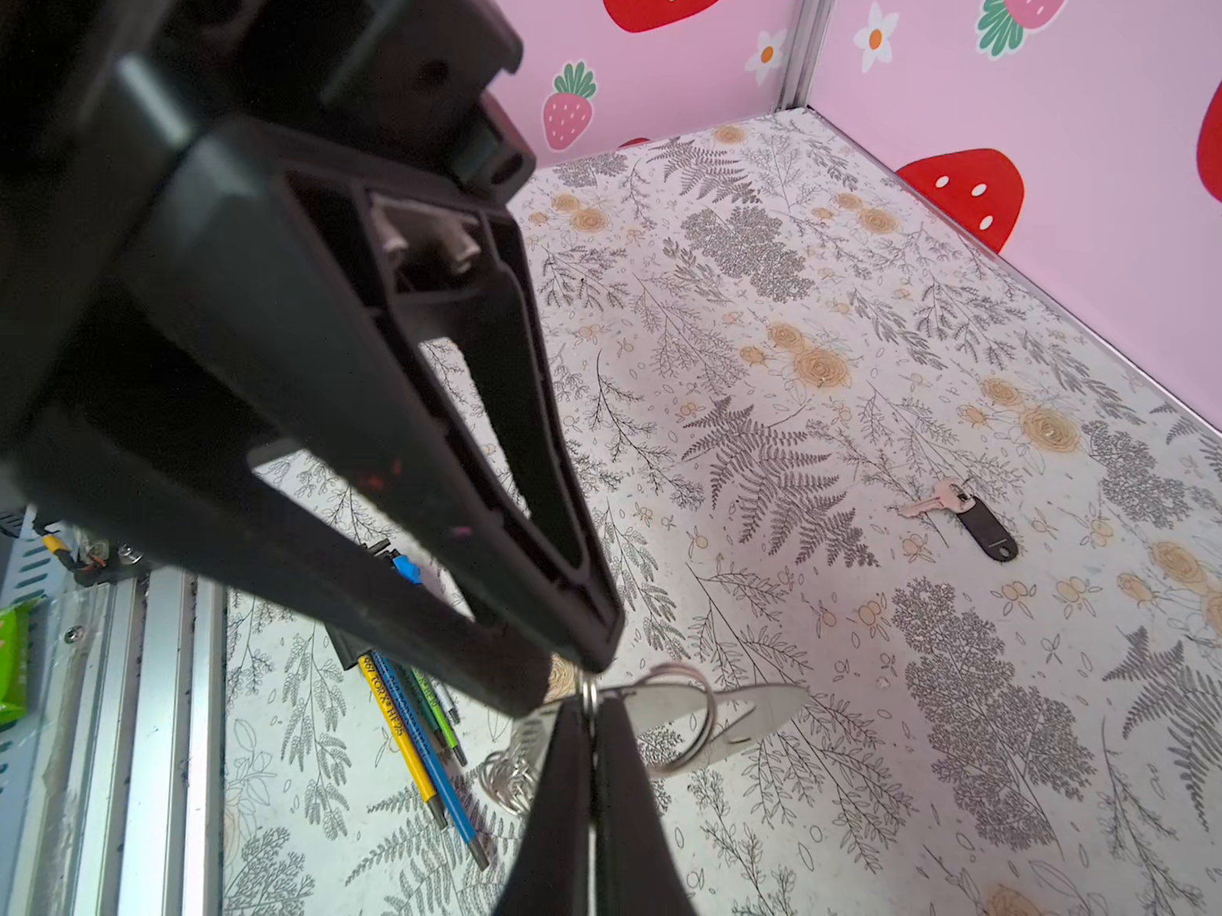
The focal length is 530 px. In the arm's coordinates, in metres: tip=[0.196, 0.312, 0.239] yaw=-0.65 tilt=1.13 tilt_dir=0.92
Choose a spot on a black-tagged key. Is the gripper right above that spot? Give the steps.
Black-tagged key: pixel (978, 520)
Where the gripper would land: (584, 826)
Gap right in the image ≈ 0.272 m
Gap up in the image ≈ 0.160 m
Image right, in the arm's axes = (cos(yaw), sin(yaw)) = (cos(-0.65), sin(-0.65)) = (0.796, -0.605)
Image up, in the arm's axes = (-sin(yaw), cos(yaw)) = (0.605, 0.796)
Move = gap right × image right + gap up × image up = 0.272 × (0.796, -0.605) + 0.160 × (0.605, 0.796) = (0.313, -0.037) m
New position = tip + move = (0.196, 0.312) + (0.313, -0.037) = (0.509, 0.275) m
Length of the move = √(0.313² + (-0.037)²) = 0.315 m
Lined up (within 0.02 m)? 0.315 ≥ 0.02, so no
